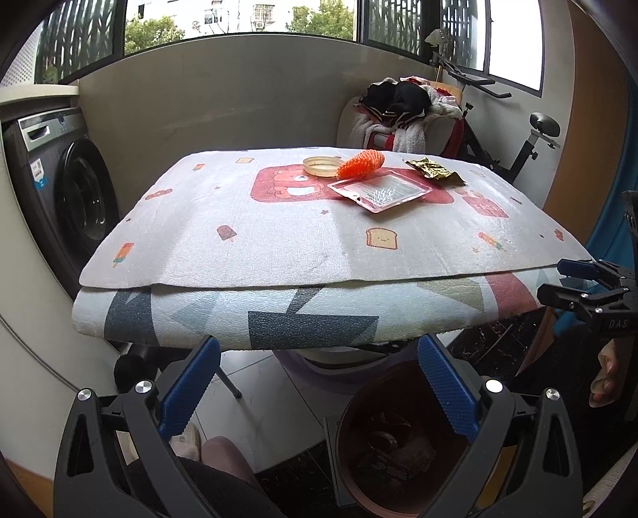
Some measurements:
Does the surface at x=366, y=435 lie beyond 50 cm of the camera? Reply YES or NO. NO
Of the surface at x=281, y=399 and the surface at x=404, y=120, is the latter farther from the camera? Reply YES or NO. YES
the depth at the surface at x=397, y=131? about 103.0 cm
What is the distance between the camera and the surface at x=382, y=135? about 108.9 cm
